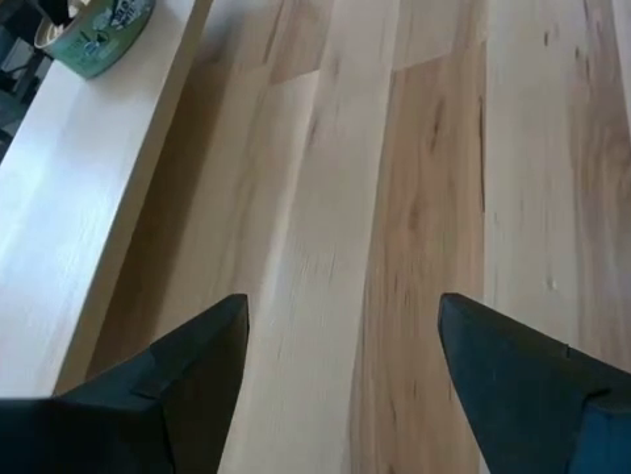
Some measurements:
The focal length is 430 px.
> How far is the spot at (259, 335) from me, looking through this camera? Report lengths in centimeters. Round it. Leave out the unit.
18
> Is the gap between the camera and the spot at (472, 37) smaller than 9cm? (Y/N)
N
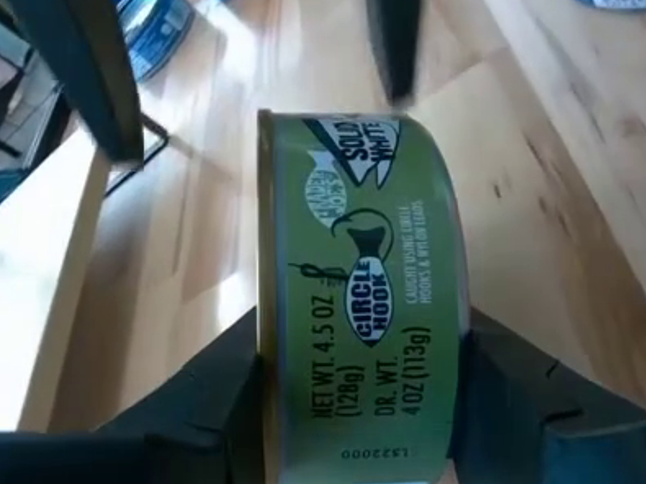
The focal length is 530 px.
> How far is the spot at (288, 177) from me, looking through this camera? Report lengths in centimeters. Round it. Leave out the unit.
9
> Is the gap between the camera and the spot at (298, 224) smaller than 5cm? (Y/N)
N
